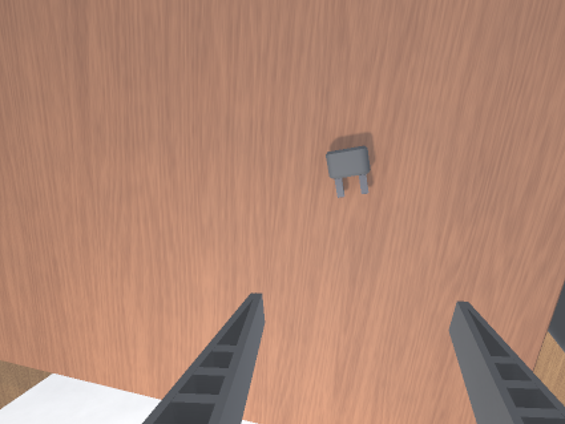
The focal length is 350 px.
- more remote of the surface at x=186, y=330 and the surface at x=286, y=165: surface at x=186, y=330
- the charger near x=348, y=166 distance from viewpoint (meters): 0.30
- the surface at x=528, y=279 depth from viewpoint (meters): 0.29
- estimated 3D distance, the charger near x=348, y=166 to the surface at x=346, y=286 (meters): 0.12
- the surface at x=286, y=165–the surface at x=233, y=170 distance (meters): 0.05
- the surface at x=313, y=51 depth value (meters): 0.31
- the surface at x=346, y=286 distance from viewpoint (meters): 0.34
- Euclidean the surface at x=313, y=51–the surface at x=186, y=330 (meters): 0.32
